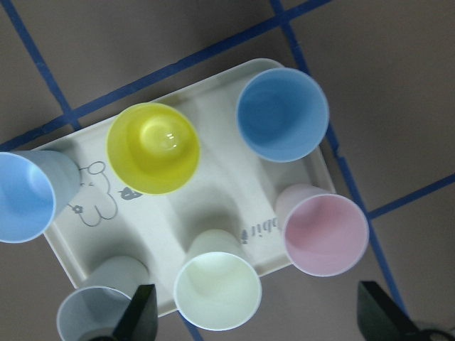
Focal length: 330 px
Input: Is the separation between the cup @ <24, 202> and the tool tip below 3.8 in?
Output: no
